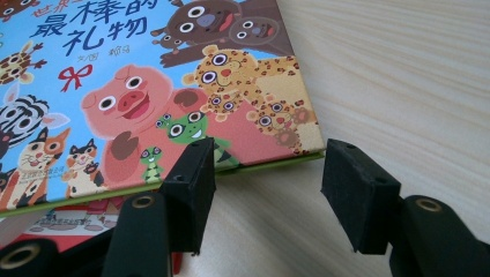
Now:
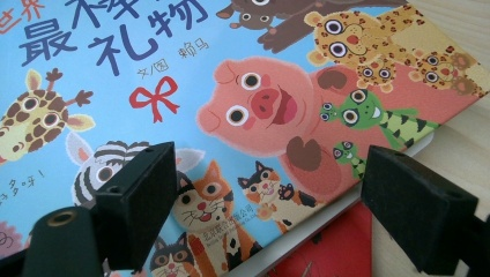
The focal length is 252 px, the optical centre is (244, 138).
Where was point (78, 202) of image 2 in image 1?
out of view
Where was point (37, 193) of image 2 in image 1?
out of view
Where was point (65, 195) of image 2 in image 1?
out of view
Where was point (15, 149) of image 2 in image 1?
out of view
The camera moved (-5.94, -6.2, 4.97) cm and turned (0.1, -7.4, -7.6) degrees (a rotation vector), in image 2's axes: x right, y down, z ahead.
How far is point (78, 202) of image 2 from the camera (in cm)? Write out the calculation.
Same point in image 1: out of view, so can't triangulate
Estimated depth ≈ 10.4 cm
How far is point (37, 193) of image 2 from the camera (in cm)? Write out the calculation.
Same point in image 1: out of view, so can't triangulate
Estimated depth ≈ 10.8 cm
